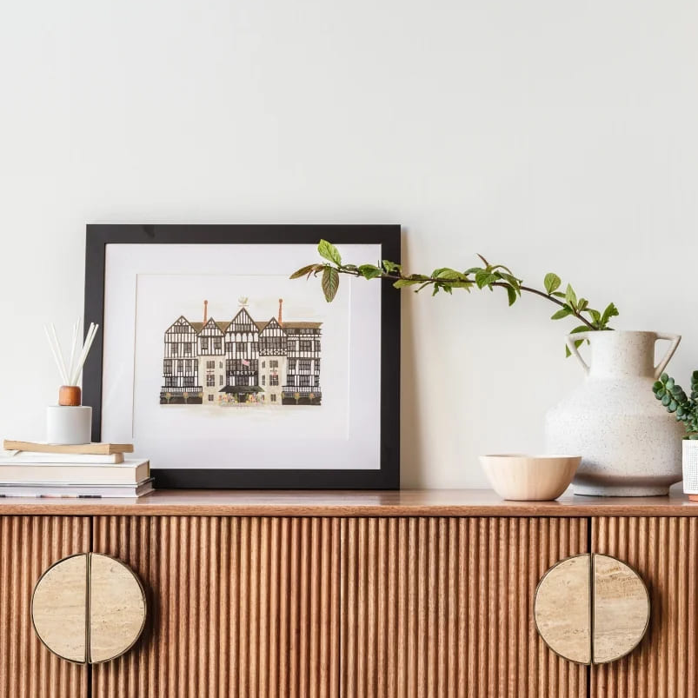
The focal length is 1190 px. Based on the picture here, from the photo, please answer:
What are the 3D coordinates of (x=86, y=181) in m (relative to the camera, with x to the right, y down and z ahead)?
(-0.54, -0.35, 2.46)

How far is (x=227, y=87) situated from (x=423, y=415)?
0.79m

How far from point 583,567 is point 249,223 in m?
0.98

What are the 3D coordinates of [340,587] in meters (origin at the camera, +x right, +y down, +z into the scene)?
(-0.01, 0.41, 2.02)

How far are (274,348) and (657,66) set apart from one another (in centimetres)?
98

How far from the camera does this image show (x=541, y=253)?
2.48m

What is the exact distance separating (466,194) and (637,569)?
2.84 ft

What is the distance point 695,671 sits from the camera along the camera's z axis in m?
2.03

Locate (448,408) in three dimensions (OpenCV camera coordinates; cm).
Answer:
(20, 12, 246)

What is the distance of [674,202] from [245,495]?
3.48ft

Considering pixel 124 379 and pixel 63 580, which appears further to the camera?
pixel 124 379

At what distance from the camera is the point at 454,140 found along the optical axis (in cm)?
249

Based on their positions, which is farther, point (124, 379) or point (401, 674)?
point (124, 379)

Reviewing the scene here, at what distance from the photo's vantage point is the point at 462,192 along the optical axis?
2.48m

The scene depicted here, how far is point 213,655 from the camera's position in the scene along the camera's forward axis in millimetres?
2005

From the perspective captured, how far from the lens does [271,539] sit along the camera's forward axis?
2.02m

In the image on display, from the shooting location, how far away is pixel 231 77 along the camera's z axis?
8.14 feet

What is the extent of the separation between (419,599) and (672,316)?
0.86 m

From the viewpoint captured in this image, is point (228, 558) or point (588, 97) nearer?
point (228, 558)

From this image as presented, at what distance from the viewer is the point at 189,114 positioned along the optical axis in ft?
8.13

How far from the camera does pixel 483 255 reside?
2.48m
